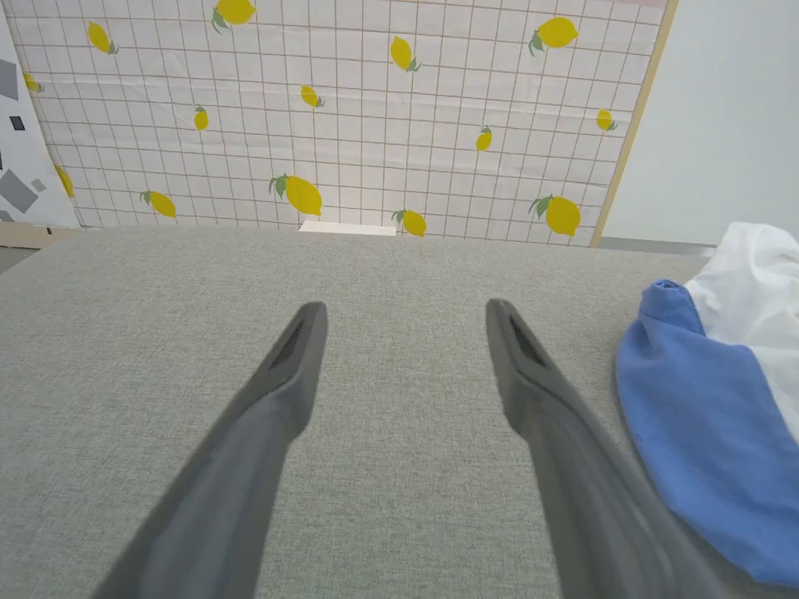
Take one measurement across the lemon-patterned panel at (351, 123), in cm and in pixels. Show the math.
True size ≈ 125.0 cm
Endpoints: (42, 123), (637, 123)
Apparent size = 637 - 42 = 595 px
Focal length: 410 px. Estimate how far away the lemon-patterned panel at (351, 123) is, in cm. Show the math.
Distance from the camera = focal length × true size / apparent size = 410 × 125.0 / 595 = 86.1 cm
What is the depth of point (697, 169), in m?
1.006
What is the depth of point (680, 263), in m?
0.412
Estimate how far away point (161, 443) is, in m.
0.202
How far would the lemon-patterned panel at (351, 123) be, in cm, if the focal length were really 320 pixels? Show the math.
Distance from the camera = focal length × true size / apparent size = 320 × 125.0 / 595 = 67.2 cm
